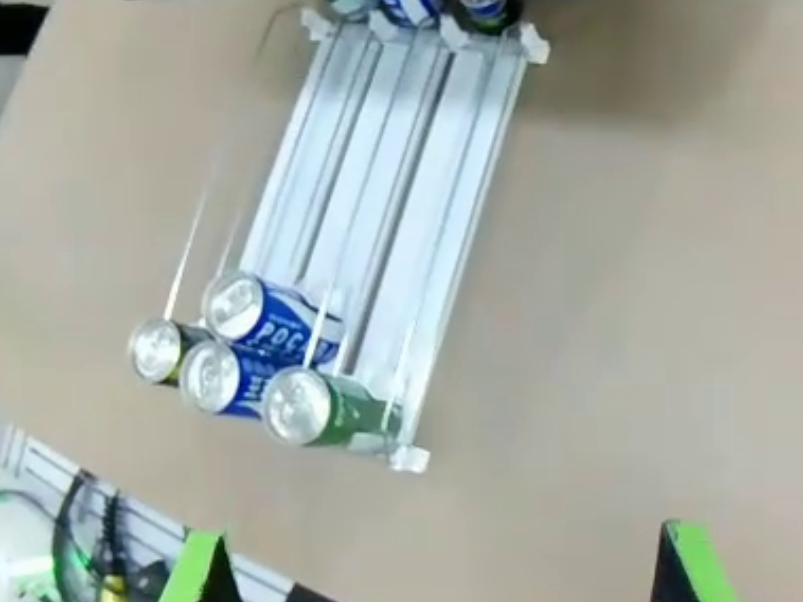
The depth at the Pepsi can at (265, 319) is 52.8 cm.
Side to side, the width of the Pepsi can at (265, 319) is about 5.1 cm.
In this photo, of the green can at (314, 410) and the can rack, the more distant one is the can rack.
